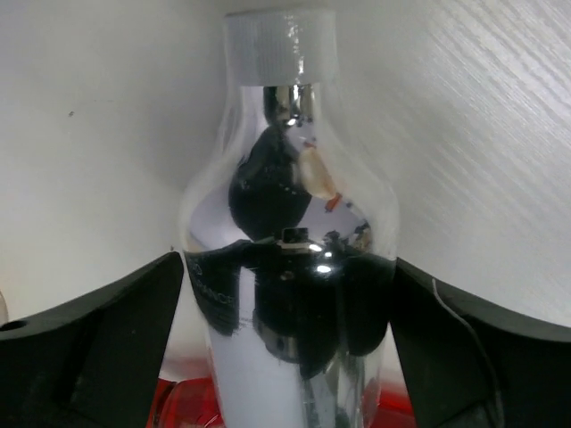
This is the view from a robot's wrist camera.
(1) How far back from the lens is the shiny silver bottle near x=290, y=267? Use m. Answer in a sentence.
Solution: The shiny silver bottle near x=290, y=267 is at a depth of 0.097 m.
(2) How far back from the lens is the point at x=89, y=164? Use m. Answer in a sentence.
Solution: The point at x=89, y=164 is at a depth of 0.181 m.
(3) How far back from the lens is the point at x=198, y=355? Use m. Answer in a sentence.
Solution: The point at x=198, y=355 is at a depth of 0.235 m.
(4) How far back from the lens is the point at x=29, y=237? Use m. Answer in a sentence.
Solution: The point at x=29, y=237 is at a depth of 0.223 m.
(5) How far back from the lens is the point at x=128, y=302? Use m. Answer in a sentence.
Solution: The point at x=128, y=302 is at a depth of 0.096 m.
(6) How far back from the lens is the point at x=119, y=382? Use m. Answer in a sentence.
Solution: The point at x=119, y=382 is at a depth of 0.091 m.
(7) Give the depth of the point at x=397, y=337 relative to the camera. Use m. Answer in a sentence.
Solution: The estimated depth of the point at x=397, y=337 from the camera is 0.126 m.
